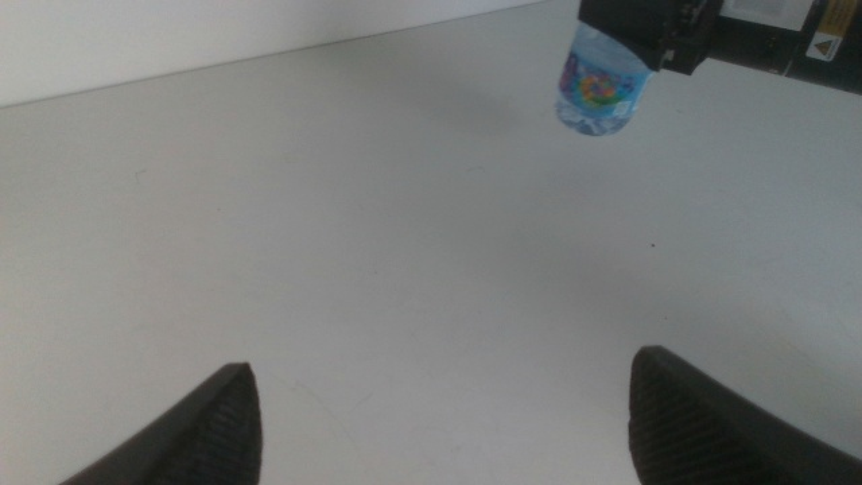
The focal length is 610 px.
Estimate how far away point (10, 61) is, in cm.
50.0
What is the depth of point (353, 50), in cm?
62.5
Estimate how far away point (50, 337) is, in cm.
38.9
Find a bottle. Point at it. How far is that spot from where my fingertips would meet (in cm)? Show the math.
Where the fingertips would meet: pixel (451, 401), depth: about 11.9 cm
Bottle: pixel (606, 73), depth: about 42.2 cm
Forward = object depth - fingertip depth = 42.2 - 11.9 = 30.3 cm
Right of the fingertips: about 11.7 cm
Down from the fingertips: about -14.8 cm
Total distance = sqrt(forward^2 + right^2 + down^2) = sqrt(30.3^2 + 11.7^2 + (-14.8)^2) = 35.7 cm
